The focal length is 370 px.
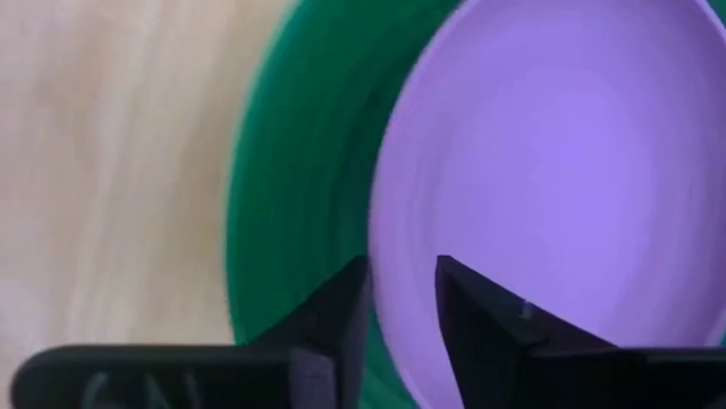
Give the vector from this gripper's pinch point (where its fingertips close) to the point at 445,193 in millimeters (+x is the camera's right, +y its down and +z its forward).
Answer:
(21, -23, 32)

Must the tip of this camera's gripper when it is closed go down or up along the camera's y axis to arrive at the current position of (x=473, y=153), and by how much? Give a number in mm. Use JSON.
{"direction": "up", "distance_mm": 39}

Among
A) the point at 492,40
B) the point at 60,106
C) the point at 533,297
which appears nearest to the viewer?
the point at 60,106

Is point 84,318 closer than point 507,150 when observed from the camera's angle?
Yes

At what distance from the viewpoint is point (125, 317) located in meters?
0.13

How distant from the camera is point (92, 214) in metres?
0.12

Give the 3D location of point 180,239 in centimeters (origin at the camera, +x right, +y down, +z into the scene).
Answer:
(-6.4, 1.1, 12.8)

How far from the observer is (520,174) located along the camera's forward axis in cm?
15.1

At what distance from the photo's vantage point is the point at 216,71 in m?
0.12

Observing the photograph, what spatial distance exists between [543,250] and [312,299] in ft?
0.40

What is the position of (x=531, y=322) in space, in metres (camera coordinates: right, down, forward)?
(0.030, 0.021, 0.066)

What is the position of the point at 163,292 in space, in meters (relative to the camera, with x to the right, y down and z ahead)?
(-0.071, 0.030, 0.129)

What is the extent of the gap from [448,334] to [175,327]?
0.10 meters

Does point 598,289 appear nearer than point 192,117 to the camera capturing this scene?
No

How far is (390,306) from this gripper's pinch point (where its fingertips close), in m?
0.01

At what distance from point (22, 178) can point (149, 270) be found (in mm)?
45

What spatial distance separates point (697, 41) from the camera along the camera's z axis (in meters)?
0.15

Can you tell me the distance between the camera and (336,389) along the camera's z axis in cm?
5.7

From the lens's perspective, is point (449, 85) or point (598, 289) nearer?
point (449, 85)

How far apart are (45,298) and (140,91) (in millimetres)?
73

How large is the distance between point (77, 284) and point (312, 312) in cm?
9.9

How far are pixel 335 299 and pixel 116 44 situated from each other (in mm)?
106

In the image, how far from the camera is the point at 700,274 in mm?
172

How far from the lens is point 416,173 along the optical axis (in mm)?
131

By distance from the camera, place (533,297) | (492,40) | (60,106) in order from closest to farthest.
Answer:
(60,106) → (492,40) → (533,297)

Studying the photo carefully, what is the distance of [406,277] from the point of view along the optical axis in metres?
0.13

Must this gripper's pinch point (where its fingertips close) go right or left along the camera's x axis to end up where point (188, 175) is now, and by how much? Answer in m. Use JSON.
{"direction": "left", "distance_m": 0.071}
